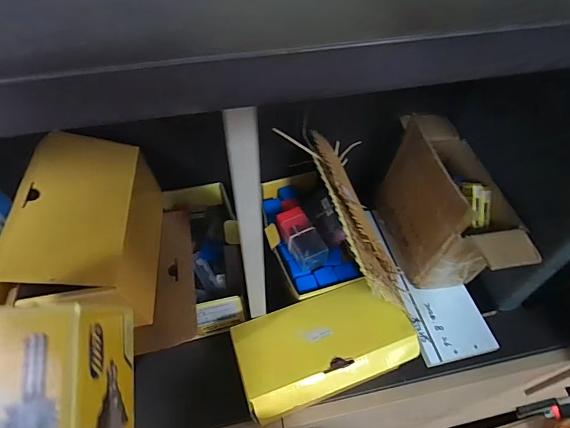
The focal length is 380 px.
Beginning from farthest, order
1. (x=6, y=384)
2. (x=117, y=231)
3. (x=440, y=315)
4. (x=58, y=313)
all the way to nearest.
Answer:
(x=440, y=315) > (x=117, y=231) > (x=58, y=313) > (x=6, y=384)

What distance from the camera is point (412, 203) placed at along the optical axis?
493 mm

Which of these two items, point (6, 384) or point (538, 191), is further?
point (538, 191)

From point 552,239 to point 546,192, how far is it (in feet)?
0.19

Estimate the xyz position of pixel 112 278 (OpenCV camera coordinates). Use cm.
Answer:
(-16.6, 6.3, 37.3)

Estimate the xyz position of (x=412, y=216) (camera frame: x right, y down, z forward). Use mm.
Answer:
(171, 4, 499)

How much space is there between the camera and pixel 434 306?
0.52 m

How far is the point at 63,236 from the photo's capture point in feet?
1.25

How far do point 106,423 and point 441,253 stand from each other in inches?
15.19

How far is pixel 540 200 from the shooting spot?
0.46 metres

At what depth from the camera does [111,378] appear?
0.948 ft

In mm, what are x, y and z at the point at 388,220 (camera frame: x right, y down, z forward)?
(158, 9, 568)

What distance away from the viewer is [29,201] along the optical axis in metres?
0.39

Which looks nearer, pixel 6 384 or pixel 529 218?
pixel 6 384

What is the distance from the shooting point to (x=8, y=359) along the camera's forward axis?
0.22 metres

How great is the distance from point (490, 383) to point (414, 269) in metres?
0.29

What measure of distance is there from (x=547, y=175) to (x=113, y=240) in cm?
50.6

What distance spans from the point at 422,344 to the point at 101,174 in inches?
17.44

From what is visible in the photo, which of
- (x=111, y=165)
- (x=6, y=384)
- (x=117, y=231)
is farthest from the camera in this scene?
(x=111, y=165)

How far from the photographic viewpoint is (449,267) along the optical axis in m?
0.48

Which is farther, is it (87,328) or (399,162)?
(399,162)

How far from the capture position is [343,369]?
1.308ft

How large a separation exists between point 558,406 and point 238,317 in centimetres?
101.8
